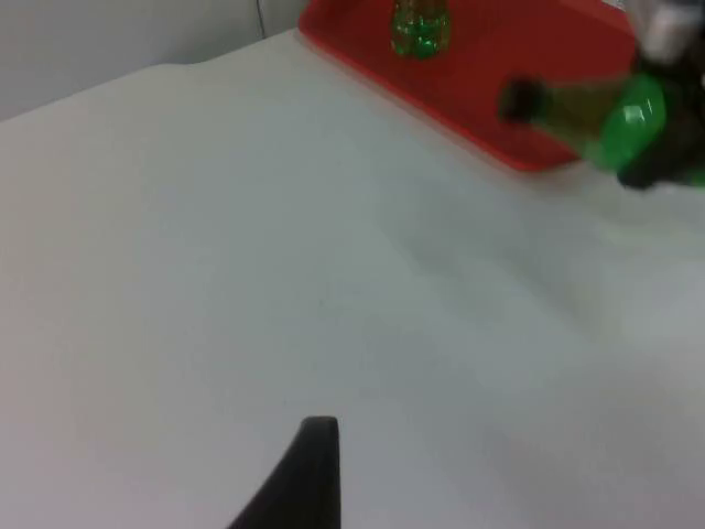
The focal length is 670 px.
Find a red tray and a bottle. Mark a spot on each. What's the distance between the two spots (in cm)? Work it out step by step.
Red tray: pixel (549, 39), depth ≈ 70.0 cm
Bottle: pixel (420, 21), depth ≈ 67.0 cm
Offset in the image plane ≈ 13.5 cm
Depth offset = 70.0 - 67.0 = 3.0 cm
Total distance = √(offset in the image plane² + depth offset²) = √(13.5² + 3.0²) = 13.8 cm
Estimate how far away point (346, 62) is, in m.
0.688
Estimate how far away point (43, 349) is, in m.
0.490
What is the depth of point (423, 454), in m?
0.418
